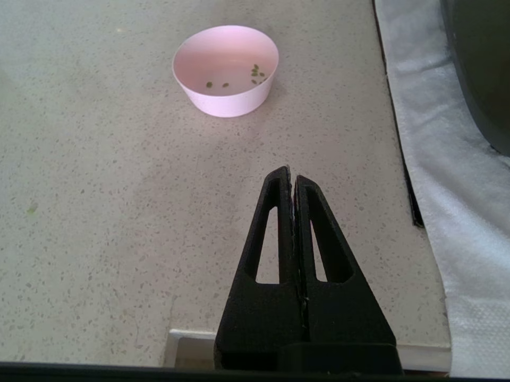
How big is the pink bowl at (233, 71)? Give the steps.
Actual span ≈ 12.2 cm
Endpoints: (175, 53), (271, 84)
Apparent span = √((271 - 175)² + (84 - 53)²) = 101 px
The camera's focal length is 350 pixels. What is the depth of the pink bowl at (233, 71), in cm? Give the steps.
Distance from the camera = focal length · actual span / apparent span = 350 · 12.2 / 101 = 42.3 cm
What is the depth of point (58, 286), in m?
0.32
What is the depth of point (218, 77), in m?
0.44
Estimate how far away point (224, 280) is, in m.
0.32
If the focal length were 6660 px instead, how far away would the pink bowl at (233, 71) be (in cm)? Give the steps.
Distance from the camera = focal length · actual span / apparent span = 6660 · 12.2 / 101 = 804.5 cm
